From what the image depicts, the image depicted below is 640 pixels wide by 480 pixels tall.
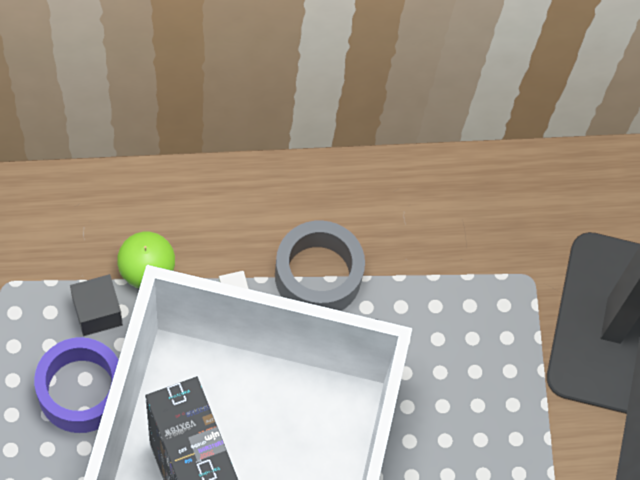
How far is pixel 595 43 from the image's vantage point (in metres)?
2.29

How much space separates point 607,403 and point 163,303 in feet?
1.77

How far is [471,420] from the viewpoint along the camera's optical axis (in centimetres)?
201.6

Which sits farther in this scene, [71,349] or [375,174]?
[375,174]

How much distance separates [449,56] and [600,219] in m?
0.32

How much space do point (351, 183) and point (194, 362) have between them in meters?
0.31

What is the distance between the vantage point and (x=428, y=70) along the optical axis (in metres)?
2.32

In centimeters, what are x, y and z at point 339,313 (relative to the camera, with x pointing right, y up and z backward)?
(2.1, -8.1, -187.6)

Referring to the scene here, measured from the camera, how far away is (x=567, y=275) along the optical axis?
2.09 meters

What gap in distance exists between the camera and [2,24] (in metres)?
2.11

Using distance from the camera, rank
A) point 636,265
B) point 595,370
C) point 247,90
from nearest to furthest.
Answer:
point 636,265 < point 595,370 < point 247,90

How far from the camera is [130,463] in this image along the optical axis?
196.6 cm

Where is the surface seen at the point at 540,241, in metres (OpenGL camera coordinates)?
(0.273, -0.002, -2.114)

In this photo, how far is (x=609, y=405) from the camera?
2.03m

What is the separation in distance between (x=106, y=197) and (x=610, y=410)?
66.3cm

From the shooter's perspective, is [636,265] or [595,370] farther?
[595,370]

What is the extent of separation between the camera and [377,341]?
1.90 metres
